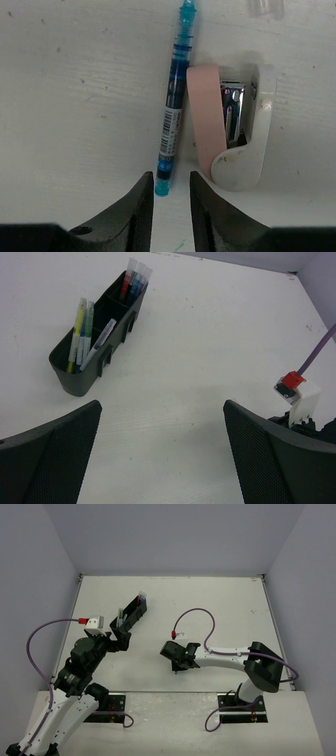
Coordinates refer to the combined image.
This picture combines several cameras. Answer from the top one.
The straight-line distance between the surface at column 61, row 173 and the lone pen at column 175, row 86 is 10.0 cm.
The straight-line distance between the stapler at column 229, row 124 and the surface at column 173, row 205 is 7.7 cm.
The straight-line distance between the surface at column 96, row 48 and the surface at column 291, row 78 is 10.6 cm.
